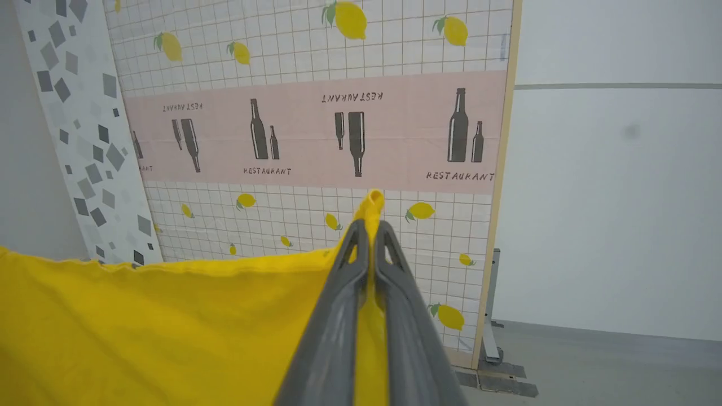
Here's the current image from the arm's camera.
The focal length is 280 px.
**Next: depth of the grey-speckled panel located at (x=85, y=141) minus depth of the surface at (x=360, y=155).
[A] 3.8 cm
[B] 28.7 cm
[C] 14.6 cm
[D] 7.4 cm**
[B]

**Let me check the distance from the surface at (x=591, y=92) to the grey-speckled panel located at (x=85, y=141).
[A] 91.5 cm
[B] 24.2 cm
[C] 178.0 cm
[D] 47.1 cm**
[C]

**How far from the camera would you say the surface at (x=591, y=92) is?
[A] 272.4 cm
[B] 176.8 cm
[C] 74.4 cm
[D] 114.7 cm**
[C]

**how far apart the surface at (x=78, y=137) and the surface at (x=626, y=302)
[A] 389.4 cm
[B] 210.9 cm**
[B]

